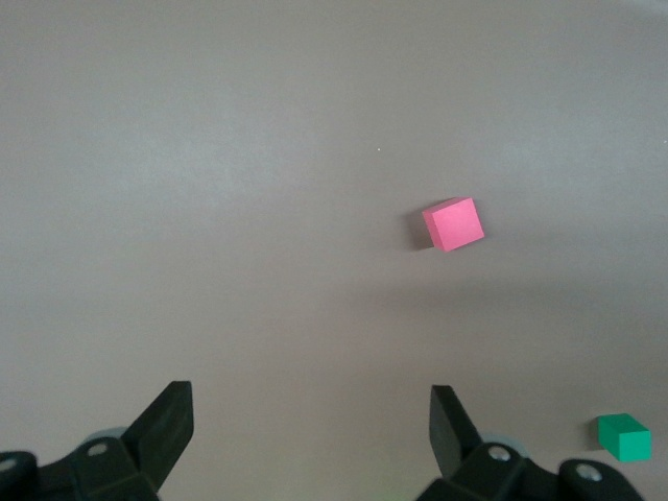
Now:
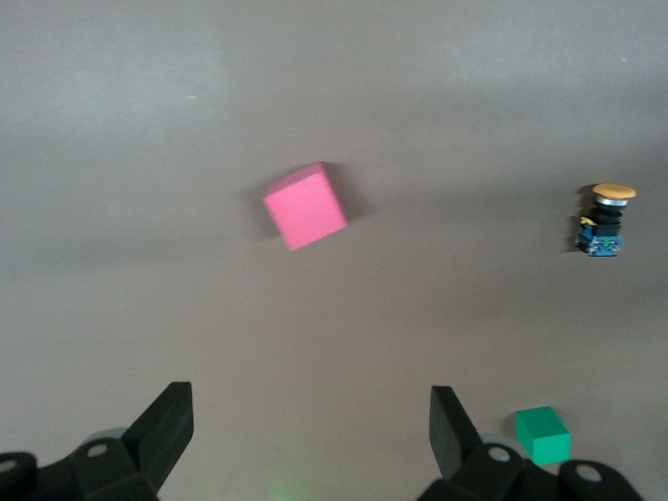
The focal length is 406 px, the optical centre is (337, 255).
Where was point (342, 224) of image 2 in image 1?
[482, 235]
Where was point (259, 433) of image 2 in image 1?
[381, 421]
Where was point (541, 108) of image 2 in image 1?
[610, 169]
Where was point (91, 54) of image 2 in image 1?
[320, 119]
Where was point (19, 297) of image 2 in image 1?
[223, 284]
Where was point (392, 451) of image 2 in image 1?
hidden
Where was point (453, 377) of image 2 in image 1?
[545, 378]
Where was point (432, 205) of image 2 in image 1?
[534, 233]
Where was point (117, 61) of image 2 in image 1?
[336, 124]
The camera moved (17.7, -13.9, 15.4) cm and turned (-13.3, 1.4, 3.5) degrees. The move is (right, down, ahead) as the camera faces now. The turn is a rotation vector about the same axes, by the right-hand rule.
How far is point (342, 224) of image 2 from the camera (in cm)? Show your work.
Same point in image 1: (482, 235)
Lens distortion: small
Without the rotation = (482, 235) rotated by (13.3, -1.4, -3.5) degrees = (472, 129)
Parallax in x = 472 − 342 = 130 px
Pixels from centre = 472 − 337 = 135 px
Depth = (focal length × move right − pixels from centre × move ahead) ÷ parallax = (406 × 17.7 − 135 × 15.4) ÷ 130 = (7186.2 − 2079) ÷ 130 = 5107.2 ÷ 130 = 39.3 cm
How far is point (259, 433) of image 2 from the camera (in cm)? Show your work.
Same point in image 1: (381, 421)
Lens distortion: small
Without the rotation = (381, 421) rotated by (13.3, -1.4, -3.5) degrees = (375, 316)
Parallax in y = 316 − 433 = -117 px
Pixels from centre = 316 − 255 = 61 px
Depth = (focal length × move down − pixels from centre × move ahead) ÷ parallax = (406 × (-13.9) − 61 × 15.4) ÷ (-117) = (-5643.4 − 939.4) ÷ (-117) = -6582.8 ÷ (-117) = 56.3 cm
